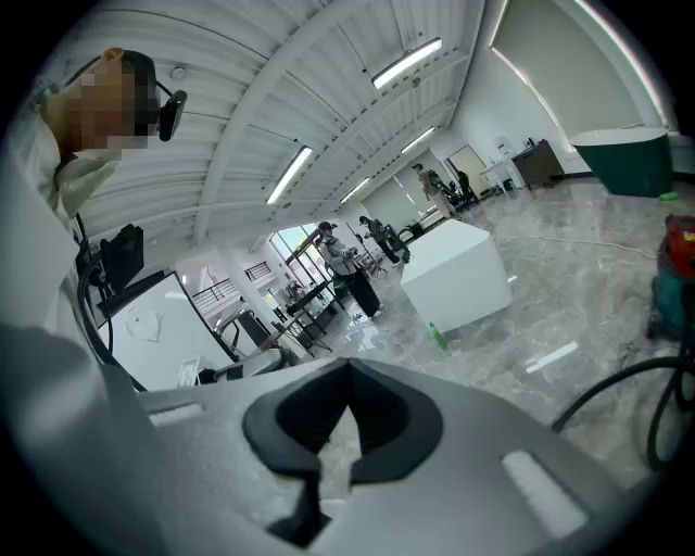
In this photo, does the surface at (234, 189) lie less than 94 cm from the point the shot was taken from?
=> no
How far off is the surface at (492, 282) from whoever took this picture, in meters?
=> 0.901
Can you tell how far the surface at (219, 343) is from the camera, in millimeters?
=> 909
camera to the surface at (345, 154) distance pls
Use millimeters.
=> 3103
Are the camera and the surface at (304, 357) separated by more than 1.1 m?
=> yes
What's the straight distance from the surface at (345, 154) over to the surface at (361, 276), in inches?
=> 110.9
